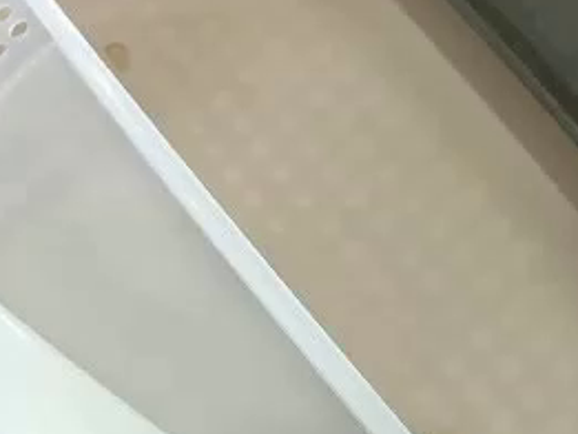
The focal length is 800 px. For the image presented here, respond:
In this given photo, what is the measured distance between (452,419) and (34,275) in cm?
15.2

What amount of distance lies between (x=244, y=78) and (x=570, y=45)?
0.359 feet

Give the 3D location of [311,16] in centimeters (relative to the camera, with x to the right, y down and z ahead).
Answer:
(0.7, -7.0, 27.5)

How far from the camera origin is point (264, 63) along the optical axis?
274 millimetres

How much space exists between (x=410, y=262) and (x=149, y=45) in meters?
0.12

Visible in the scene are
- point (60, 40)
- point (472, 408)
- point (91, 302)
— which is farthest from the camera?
point (91, 302)

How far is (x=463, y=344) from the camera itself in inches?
9.35

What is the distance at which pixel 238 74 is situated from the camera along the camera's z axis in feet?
0.90

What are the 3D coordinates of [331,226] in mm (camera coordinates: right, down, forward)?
(13, 3, 255)

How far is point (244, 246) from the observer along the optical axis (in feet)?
0.58

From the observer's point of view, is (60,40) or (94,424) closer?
(60,40)

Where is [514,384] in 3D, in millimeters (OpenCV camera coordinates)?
(68, 50, 231)

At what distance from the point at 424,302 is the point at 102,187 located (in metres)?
0.12

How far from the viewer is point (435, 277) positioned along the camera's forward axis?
0.801ft

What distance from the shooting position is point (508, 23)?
0.25m

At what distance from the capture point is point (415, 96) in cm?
26.0

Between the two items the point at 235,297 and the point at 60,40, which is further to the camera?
the point at 235,297

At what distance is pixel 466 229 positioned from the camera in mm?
246

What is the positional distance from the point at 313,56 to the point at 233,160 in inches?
1.76

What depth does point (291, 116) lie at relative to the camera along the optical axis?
0.27 m

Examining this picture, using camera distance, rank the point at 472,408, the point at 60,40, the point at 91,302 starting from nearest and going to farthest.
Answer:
the point at 60,40, the point at 472,408, the point at 91,302

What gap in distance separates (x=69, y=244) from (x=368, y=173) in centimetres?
10.7
